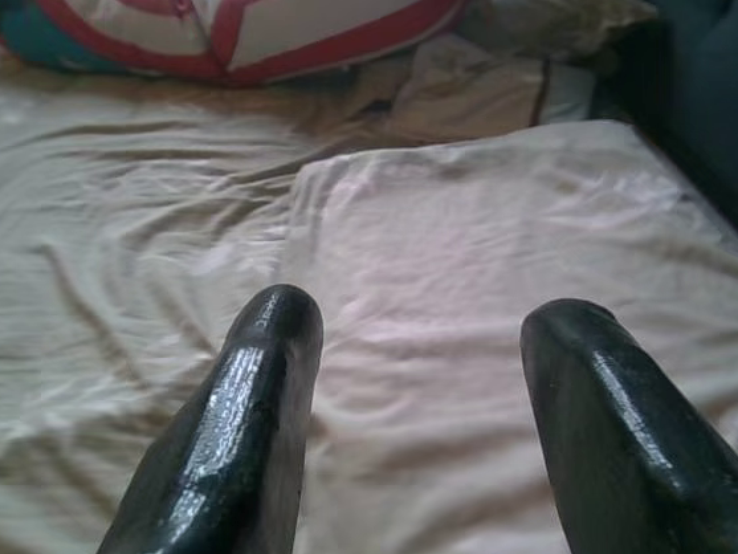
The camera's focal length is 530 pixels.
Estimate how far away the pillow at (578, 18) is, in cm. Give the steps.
Actual span ~ 26.7 cm
Edges: (464, 18), (649, 18)
Span in pixels = 649 - 464 = 185 px
Depth = focal length * actual span / span in pixels = 530 * 26.7 / 185 = 76.5 cm
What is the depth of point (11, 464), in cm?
41.0
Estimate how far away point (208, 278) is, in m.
0.576
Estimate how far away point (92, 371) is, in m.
0.479
